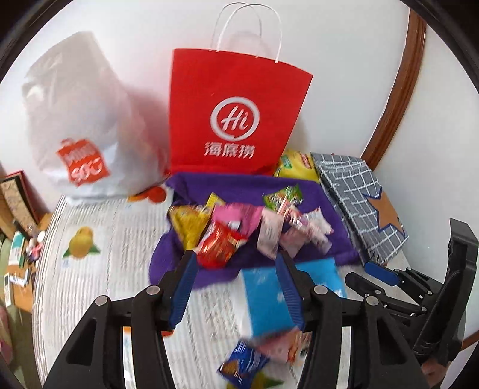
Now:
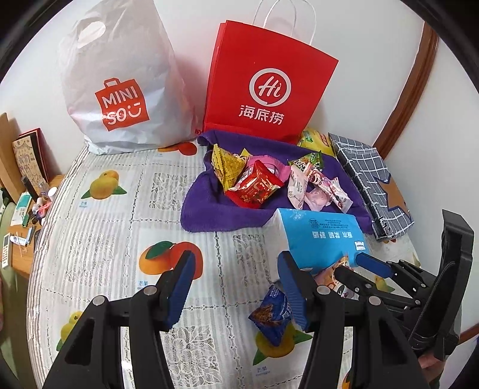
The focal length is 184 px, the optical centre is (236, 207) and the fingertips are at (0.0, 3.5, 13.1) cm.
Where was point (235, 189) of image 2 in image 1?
[198, 249]
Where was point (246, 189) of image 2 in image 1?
[208, 251]
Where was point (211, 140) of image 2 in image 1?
[177, 187]
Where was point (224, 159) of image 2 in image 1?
[182, 222]
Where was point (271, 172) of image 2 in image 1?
[235, 228]
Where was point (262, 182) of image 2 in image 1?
[225, 241]
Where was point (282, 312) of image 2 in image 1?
[248, 366]
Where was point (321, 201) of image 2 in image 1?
[298, 241]
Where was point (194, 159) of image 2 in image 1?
[163, 208]
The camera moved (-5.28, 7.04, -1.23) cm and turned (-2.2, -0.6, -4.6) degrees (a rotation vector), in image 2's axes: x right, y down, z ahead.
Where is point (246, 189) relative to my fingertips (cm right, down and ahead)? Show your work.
In image 1: (208, 251)
Lens distortion: small
With the camera's turn undone = (208, 251) rotated by (2.2, 0.6, 4.6) degrees = (207, 241)
Disparity in y = 241 - 189 = 52 px
Pixels from centre = 241 - 207 = 34 px
Depth = (focal length * move down - pixels from centre * move ahead) / disparity = (184 * 7.04 - 34 * (-1.23)) / 52 = (1295.36 - (-41.82)) / 52 = 1337.18 / 52 = 25.7 cm
Right of the camera = (x - centre x) * depth / focal length = (246 - 236) * 25.7 / 184 = 1.4 cm
Down from the camera = (y - centre y) * depth / focal length = (189 - 207) * 25.7 / 184 = -2.5 cm
From the fingertips = (right, down, depth) - fingertips = (1.4, -2.5, 25.7) - (0.0, 3.5, 13.1) = (1.4, -6.0, 12.6) cm
Would the fingertips close on that exact spot? no
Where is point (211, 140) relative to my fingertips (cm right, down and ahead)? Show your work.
In image 1: (177, 187)
Lens distortion: too large to triangulate
Depth ~ 33.8 cm
Right of the camera ~ -4.7 cm
Down from the camera ~ -13.0 cm
From the fingertips = (right, down, depth) - fingertips = (-4.7, -13.0, 33.8) - (0.0, 3.5, 13.1) = (-4.7, -16.5, 20.7) cm
Would the fingertips close on that exact spot? no
